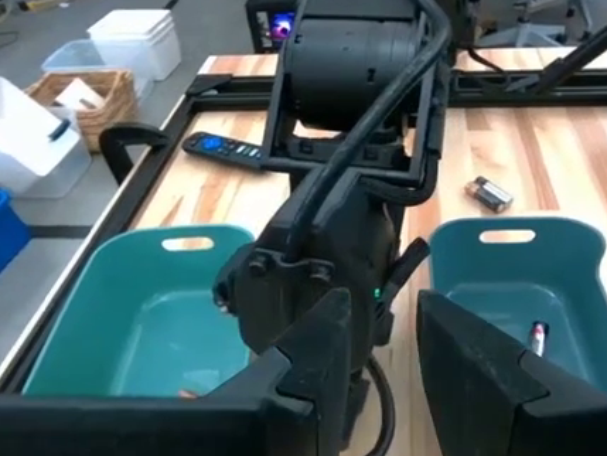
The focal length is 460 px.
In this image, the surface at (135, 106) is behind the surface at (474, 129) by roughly 1835 millimetres.
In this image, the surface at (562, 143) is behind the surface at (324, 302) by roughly 470 millimetres.
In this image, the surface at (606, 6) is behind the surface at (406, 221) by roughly 2027 millimetres.
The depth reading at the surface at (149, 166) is 623 millimetres.
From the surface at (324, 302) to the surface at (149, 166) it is 576 millimetres.
